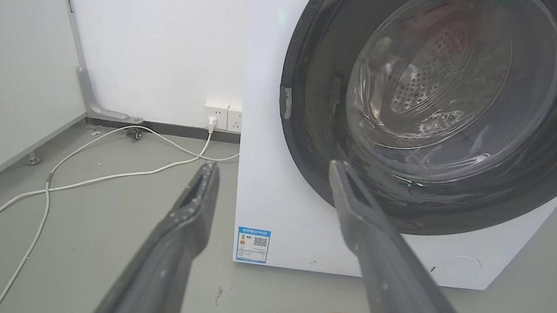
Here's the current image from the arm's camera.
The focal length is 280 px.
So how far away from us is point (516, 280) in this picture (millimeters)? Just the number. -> 741
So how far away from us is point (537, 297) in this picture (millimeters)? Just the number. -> 697
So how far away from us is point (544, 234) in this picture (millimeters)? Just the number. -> 899
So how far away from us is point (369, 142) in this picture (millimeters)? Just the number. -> 486
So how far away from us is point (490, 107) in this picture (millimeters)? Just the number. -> 451
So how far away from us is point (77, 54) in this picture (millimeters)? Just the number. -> 1051
